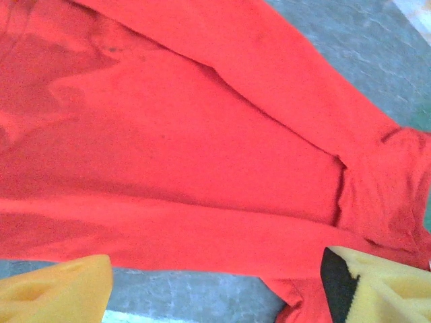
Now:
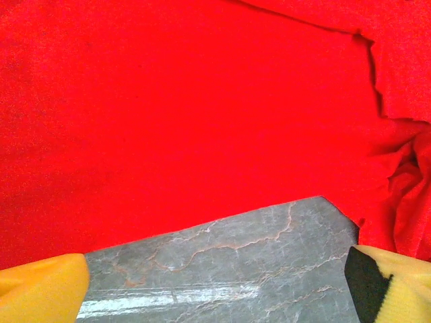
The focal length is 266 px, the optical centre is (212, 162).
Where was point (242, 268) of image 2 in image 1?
out of view
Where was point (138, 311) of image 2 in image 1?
out of view
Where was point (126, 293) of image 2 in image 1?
out of view
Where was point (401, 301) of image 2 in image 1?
on the gripper
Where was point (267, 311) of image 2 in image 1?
out of view
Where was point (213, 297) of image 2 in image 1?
out of view
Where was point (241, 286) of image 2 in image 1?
out of view
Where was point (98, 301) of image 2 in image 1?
out of view
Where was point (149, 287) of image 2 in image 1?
out of view
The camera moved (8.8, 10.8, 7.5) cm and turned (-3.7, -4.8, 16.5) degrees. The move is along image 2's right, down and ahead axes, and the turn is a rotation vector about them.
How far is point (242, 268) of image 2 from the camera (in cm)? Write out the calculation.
Same point in image 1: out of view, so can't triangulate
Estimated depth ≈ 22.3 cm
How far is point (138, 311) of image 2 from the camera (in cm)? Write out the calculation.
Same point in image 1: out of view, so can't triangulate
Estimated depth ≈ 18.9 cm
